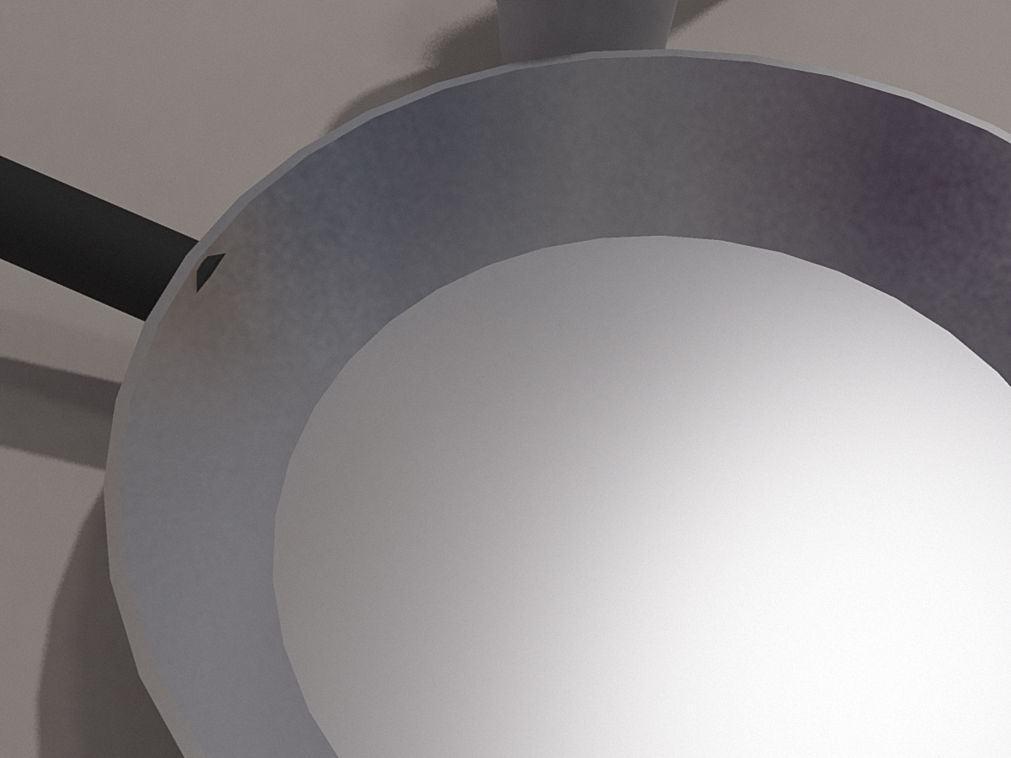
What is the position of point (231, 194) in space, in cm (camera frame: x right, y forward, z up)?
(-7.7, 36.4, 5.2)

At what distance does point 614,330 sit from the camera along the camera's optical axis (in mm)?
328

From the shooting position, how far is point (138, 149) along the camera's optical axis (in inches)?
14.77

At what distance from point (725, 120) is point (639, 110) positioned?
0.075ft

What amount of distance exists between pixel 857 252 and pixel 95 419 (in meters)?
0.20

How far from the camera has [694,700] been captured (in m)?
0.26

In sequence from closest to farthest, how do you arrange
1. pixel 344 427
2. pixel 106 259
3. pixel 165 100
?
pixel 106 259
pixel 344 427
pixel 165 100

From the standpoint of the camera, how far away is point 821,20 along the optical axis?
0.42 metres

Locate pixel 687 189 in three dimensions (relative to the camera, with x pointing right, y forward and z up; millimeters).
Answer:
(49, 346, 51)

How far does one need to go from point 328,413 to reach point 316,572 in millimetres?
44

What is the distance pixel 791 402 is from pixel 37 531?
0.18 metres

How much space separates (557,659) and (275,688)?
5.8cm

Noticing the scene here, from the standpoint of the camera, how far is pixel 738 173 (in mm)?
343

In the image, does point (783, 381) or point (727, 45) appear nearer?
point (783, 381)

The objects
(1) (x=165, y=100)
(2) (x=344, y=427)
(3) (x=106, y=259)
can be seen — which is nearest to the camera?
(3) (x=106, y=259)

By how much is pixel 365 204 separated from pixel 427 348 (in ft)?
0.13

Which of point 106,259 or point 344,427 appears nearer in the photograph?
point 106,259

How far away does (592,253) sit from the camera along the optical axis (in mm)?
345

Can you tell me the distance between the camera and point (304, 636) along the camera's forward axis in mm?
271

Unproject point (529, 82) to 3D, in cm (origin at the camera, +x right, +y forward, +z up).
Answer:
(0.6, 33.1, 7.6)

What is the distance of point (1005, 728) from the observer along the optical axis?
26.1cm

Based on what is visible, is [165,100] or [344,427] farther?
[165,100]

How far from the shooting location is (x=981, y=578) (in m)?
0.28
